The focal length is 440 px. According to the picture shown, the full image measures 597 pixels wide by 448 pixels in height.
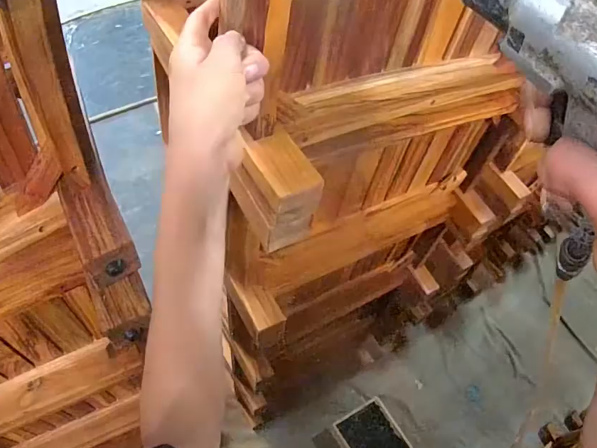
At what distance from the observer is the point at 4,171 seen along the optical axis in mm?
322

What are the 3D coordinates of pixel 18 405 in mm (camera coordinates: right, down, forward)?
(-414, 247, 498)

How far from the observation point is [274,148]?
0.395m

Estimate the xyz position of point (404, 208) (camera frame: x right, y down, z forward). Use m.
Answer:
(0.195, -0.031, 0.789)

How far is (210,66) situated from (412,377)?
4.814 ft

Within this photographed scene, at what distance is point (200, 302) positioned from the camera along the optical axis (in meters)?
0.300

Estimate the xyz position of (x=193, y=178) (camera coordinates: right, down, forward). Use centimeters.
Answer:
(-6.5, -2.9, 26.8)

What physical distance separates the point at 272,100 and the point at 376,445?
1.311 metres

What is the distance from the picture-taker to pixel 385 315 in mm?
1339

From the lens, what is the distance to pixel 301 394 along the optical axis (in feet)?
4.465

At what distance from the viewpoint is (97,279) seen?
32.3 cm

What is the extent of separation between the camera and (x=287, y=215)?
0.388 m

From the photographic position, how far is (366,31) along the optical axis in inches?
16.62

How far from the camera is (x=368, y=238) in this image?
780 mm
